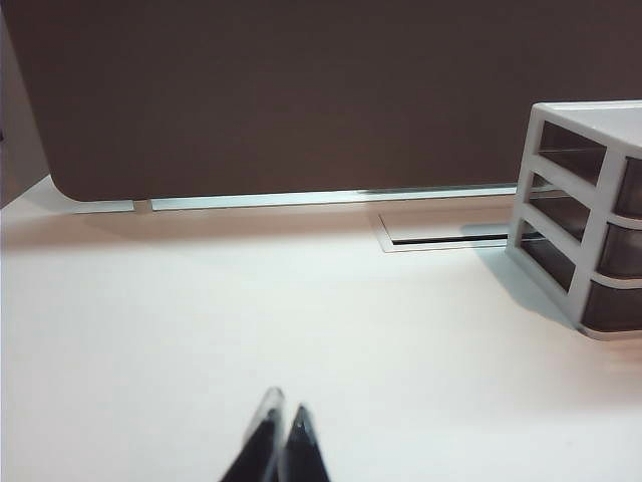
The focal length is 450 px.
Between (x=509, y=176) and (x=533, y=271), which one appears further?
(x=509, y=176)

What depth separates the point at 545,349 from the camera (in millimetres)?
358

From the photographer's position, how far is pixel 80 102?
0.522 meters

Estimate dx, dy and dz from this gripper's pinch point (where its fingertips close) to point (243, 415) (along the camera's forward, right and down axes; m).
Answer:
(0.208, -0.048, 0.077)

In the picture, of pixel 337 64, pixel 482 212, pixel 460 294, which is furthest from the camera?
pixel 482 212

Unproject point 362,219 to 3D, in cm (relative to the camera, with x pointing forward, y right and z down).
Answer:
(58.9, 4.3, -3.0)

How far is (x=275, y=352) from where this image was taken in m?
0.359

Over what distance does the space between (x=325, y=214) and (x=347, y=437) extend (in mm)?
356

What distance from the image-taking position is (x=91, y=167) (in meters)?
0.564

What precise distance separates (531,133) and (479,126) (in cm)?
14.7

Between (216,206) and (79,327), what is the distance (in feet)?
0.916

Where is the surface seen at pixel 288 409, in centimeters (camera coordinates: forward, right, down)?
(30.8, -2.8, 11.2)

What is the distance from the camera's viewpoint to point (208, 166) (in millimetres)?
575

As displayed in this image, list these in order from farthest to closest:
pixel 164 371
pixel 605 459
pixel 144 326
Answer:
pixel 144 326, pixel 164 371, pixel 605 459

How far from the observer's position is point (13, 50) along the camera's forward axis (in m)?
0.488

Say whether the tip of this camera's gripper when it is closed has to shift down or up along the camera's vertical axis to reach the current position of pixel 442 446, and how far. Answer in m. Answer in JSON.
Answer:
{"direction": "down", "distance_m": 0.087}

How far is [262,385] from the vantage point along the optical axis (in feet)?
1.077

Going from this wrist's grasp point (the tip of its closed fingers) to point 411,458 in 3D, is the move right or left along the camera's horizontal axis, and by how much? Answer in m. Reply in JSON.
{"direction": "right", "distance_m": 0.058}

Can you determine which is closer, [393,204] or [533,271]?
[533,271]

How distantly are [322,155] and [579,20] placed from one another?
0.331 metres

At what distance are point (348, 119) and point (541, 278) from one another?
28.4 centimetres

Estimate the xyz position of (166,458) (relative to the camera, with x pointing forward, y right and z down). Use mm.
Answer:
(275, -98, 130)

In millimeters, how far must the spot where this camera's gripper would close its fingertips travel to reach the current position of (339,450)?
204

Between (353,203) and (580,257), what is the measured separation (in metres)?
0.327

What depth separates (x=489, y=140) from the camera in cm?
59.1

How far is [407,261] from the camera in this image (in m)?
0.488

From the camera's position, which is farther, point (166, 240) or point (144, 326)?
point (166, 240)
